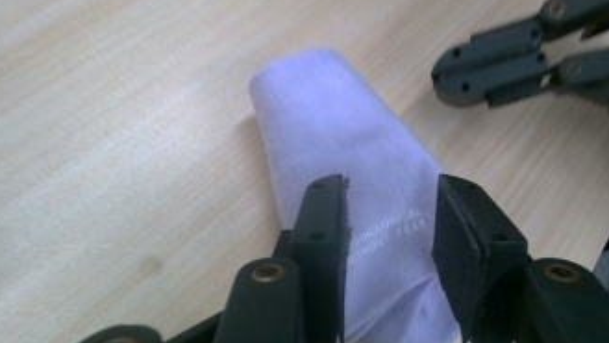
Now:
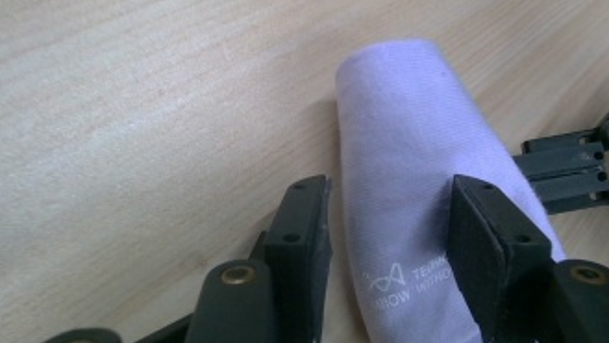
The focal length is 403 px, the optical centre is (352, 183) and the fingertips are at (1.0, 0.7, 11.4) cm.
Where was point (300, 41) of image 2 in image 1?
[225, 67]
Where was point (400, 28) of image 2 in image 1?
[321, 36]
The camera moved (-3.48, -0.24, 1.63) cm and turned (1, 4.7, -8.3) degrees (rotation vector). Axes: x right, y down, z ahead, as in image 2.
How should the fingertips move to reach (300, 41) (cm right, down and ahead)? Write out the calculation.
Match in image 1: (225, 67)
Lens distortion: small
Corrected for the turn = (225, 67) rotated by (-1, -4.7, 8.3) degrees = (207, 52)
Parallax in x = 207 - 300 = -93 px
Pixels from centre = 207 - 352 = -145 px
Depth = (focal length · move right - pixels from centre · move ahead) / parallax = (403 · (-3.48) - (-145) · 1.63) / (-93) = (-1402.44 - (-236.35)) / (-93) = -1166.09 / (-93) = 12.5 cm
Right of the camera = (x - centre x) · depth / focal length = (300 - 352) · 12.5 / 403 = -1.6 cm
Down from the camera = (y - centre y) · depth / focal length = (41 - 183) · 12.5 / 403 = -4.4 cm
From the fingertips = (right, down, depth) - fingertips = (-1.6, -4.4, 12.5) - (1.0, 0.7, 11.4) = (-2.6, -5.1, 1.1) cm
Between the fingers? no
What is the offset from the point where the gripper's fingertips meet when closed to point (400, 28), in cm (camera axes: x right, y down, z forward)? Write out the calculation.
Match in image 1: (321, 36)
Lens distortion: small
Corrected for the turn = (321, 36) rotated by (-1, -4.7, 8.3) degrees = (309, 38)
Parallax in x = 309 - 400 = -91 px
Pixels from centre = 309 - 352 = -43 px
Depth = (focal length · move right - pixels from centre · move ahead) / parallax = (403 · (-3.48) - (-43) · 1.63) / (-91) = (-1402.44 - (-70.09)) / (-91) = -1332.35 / (-91) = 14.6 cm
Right of the camera = (x - centre x) · depth / focal length = (400 - 352) · 14.6 / 403 = 1.7 cm
Down from the camera = (y - centre y) · depth / focal length = (28 - 183) · 14.6 / 403 = -5.6 cm
From the fingertips = (right, down, depth) - fingertips = (1.7, -5.6, 14.6) - (1.0, 0.7, 11.4) = (0.7, -6.3, 3.2) cm
Between the fingers? no
